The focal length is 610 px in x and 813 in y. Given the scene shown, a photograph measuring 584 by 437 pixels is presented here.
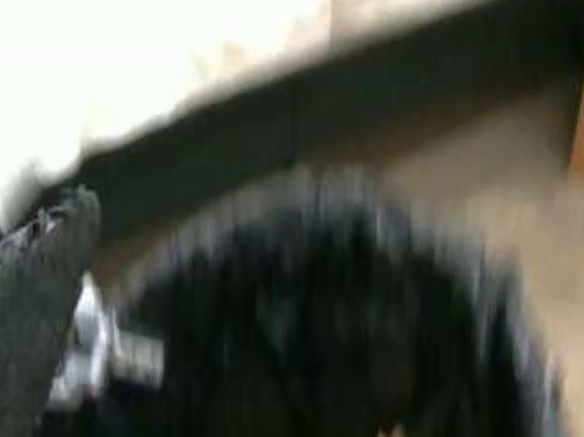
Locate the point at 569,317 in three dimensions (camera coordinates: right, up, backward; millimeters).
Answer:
(475, -127, -1032)

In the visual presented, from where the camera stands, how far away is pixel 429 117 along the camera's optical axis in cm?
143.9

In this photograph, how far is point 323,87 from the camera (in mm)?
1135

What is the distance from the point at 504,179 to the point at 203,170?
64.5cm

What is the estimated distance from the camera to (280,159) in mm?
1125

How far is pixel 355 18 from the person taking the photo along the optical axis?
2.960 ft

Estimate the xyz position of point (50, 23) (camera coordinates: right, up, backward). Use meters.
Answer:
(-0.269, 0.164, -0.683)

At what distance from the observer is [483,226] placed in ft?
3.913

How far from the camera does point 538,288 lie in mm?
1082

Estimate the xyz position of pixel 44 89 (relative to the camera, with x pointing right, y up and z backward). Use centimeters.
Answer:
(-28.1, 11.0, -69.5)

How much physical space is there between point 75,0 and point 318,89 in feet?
1.728

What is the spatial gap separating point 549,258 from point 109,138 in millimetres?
808

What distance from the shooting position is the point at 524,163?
131.2 cm

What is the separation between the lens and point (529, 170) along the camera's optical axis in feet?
4.260

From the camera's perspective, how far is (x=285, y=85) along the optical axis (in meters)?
1.074

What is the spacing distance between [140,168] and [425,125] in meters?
0.703
